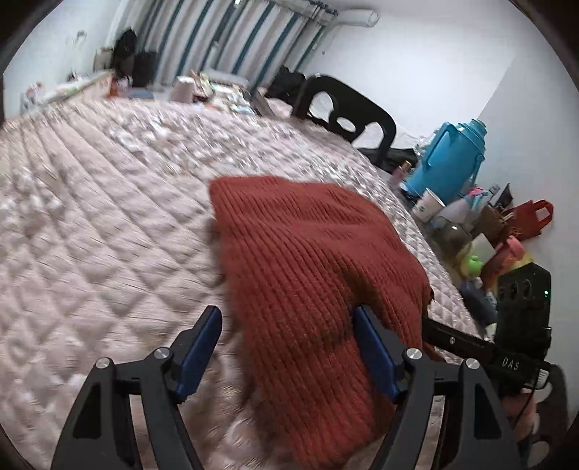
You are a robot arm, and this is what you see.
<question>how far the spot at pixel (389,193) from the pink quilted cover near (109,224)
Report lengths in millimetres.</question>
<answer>484 mm</answer>
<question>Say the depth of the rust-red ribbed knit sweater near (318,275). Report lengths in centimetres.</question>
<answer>11.2 cm</answer>
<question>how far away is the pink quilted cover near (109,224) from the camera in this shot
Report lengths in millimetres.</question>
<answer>134 mm</answer>
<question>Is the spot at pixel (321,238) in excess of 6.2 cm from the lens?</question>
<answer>yes</answer>
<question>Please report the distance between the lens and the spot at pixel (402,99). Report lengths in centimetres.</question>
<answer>165.9 cm</answer>
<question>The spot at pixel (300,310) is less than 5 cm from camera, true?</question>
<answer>no</answer>
